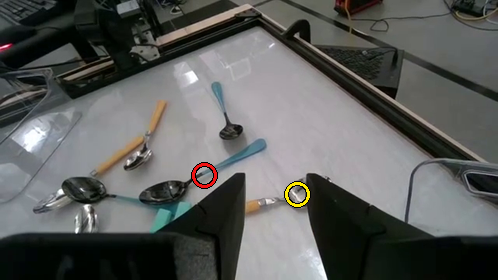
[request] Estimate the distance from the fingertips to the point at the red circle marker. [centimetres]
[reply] 29.5 centimetres
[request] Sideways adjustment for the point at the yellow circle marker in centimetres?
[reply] right 4.9 centimetres
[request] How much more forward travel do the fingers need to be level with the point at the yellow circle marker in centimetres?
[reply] 19.4 centimetres
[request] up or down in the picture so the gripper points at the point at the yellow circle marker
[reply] down
